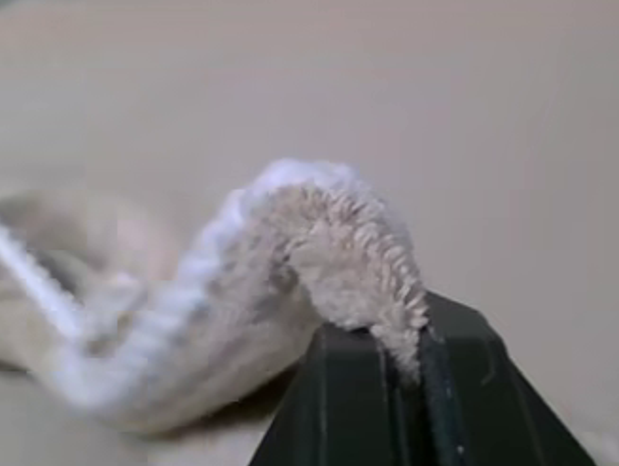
- The surface at <563, 463> is how far from the camera (cm)? Digits only.
= 6.3
- depth from camera for the surface at <563, 444>
(Unit: cm) Digits only.
= 6.5
- Does the surface at <315, 353> fall at a range of less than 4 cm from the camera?
= No
- How far is the surface at <328, 412> to the surface at <428, 430> (cm)? Digits only.
= 1.2
- Depth reading at the surface at <364, 334> (cm)? Digits only.
= 8.1
- What is the true 3D distance from the surface at <563, 444> to the surface at <563, 463> (cm)? Digits only.
= 0.2
